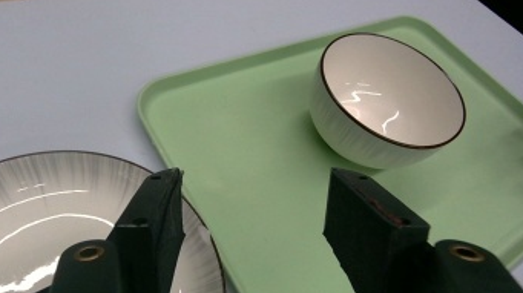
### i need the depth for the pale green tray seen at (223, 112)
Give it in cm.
28.7cm

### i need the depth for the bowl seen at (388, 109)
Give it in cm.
28.9cm

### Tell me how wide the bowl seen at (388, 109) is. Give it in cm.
10.9cm

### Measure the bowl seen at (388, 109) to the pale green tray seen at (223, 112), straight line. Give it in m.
0.145m

